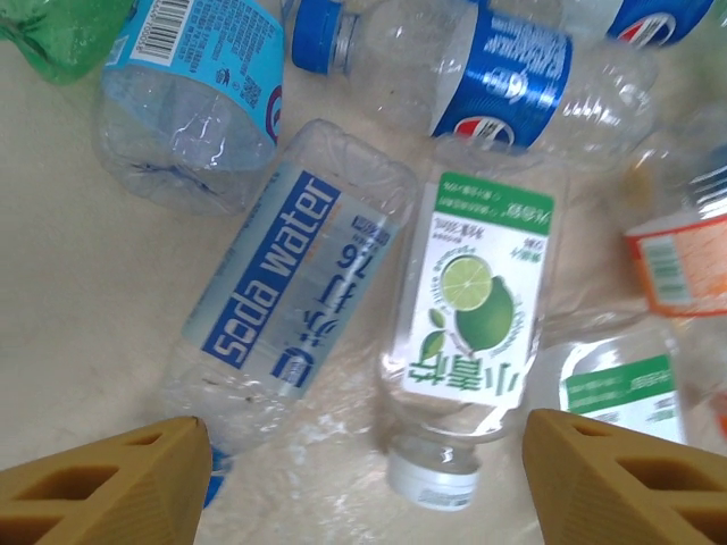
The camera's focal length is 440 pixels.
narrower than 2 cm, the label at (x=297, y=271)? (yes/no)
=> No
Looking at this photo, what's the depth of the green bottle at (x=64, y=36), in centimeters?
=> 16.2 cm
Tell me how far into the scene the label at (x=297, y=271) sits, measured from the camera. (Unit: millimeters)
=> 160 mm
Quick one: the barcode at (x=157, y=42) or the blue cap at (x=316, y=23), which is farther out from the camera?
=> The blue cap
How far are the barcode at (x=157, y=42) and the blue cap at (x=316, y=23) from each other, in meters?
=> 0.072 m
